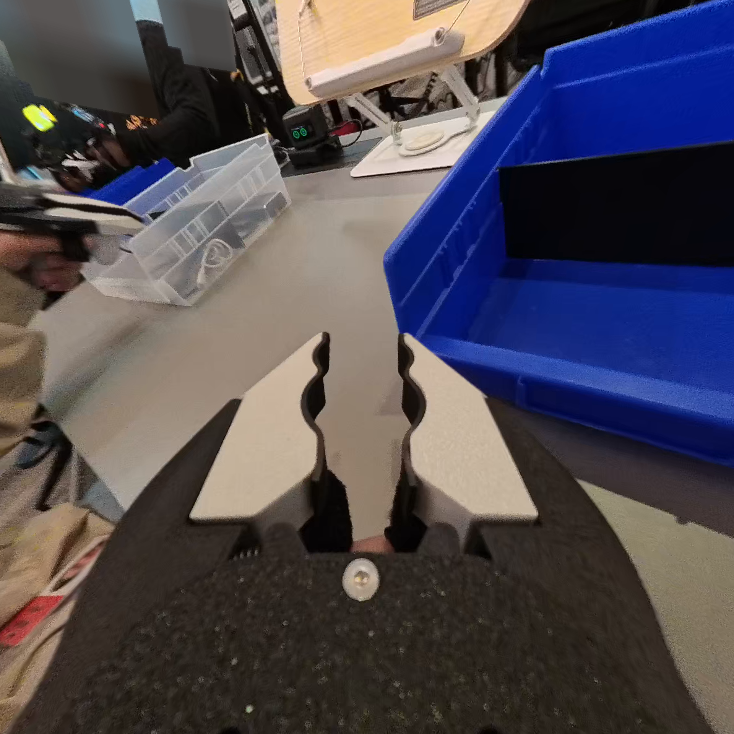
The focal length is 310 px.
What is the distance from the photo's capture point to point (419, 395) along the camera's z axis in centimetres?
9.7

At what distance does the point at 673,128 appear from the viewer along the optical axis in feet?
0.803

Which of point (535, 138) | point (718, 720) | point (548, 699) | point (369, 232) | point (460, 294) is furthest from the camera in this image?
point (369, 232)

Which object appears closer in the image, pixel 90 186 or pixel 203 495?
pixel 203 495

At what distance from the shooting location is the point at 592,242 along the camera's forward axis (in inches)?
8.69

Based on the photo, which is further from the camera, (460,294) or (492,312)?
(492,312)

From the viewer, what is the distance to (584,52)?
0.242 meters

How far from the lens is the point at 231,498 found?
0.066 meters

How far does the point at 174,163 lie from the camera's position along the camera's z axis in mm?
1068

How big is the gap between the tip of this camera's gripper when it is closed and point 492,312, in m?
0.132

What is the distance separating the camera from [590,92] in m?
0.254

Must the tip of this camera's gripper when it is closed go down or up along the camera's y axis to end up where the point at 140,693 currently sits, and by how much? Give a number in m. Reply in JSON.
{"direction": "down", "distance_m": 0.056}

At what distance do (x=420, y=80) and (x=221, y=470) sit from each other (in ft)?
14.438

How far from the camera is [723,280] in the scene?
0.620 feet

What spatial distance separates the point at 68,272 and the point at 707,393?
22.28 inches

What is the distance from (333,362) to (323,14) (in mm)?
455

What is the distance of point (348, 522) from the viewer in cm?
17.9

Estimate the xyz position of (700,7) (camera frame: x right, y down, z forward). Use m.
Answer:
(0.221, -0.239, 0.205)

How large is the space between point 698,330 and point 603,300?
50mm

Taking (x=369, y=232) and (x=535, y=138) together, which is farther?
(x=369, y=232)

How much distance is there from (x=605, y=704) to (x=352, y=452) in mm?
173

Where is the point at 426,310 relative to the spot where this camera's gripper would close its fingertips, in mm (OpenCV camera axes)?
(36, -19, 31)

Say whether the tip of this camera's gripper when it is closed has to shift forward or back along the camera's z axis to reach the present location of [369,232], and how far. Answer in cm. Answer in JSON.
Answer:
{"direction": "forward", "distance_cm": 23.4}

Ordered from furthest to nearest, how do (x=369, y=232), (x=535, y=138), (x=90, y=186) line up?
(x=90, y=186), (x=369, y=232), (x=535, y=138)

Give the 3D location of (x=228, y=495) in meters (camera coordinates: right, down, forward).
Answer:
(-0.030, 0.028, 0.066)

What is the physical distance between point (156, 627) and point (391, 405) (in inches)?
7.13

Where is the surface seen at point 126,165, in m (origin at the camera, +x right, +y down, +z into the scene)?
(-0.814, -0.681, 1.042)
